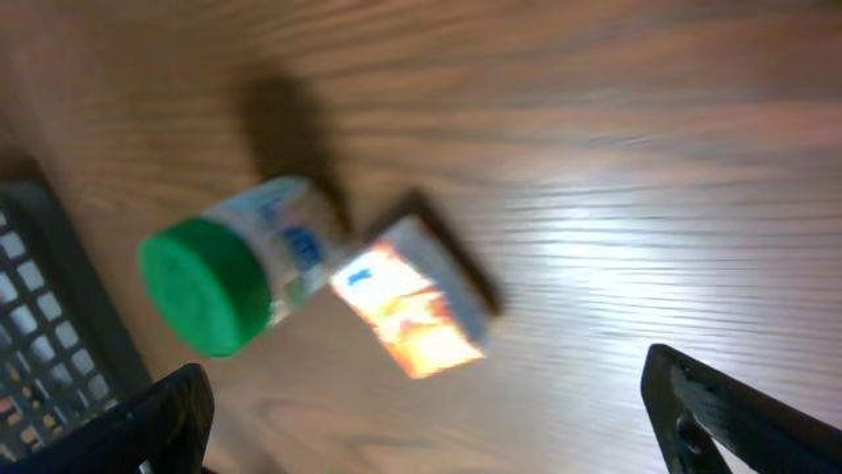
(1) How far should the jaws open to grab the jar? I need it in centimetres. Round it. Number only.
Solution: 6
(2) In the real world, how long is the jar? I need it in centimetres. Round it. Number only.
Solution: 10
